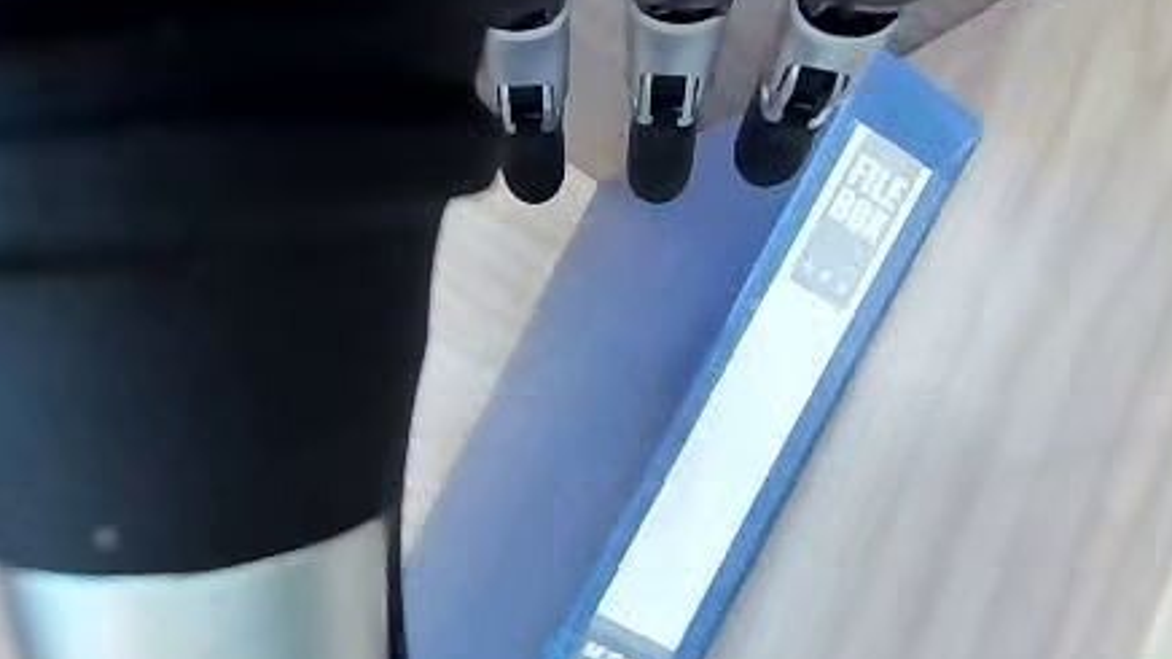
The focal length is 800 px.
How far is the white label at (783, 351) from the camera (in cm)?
22.4
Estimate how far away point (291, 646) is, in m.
0.065
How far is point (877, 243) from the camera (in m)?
0.228
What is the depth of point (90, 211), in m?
0.049
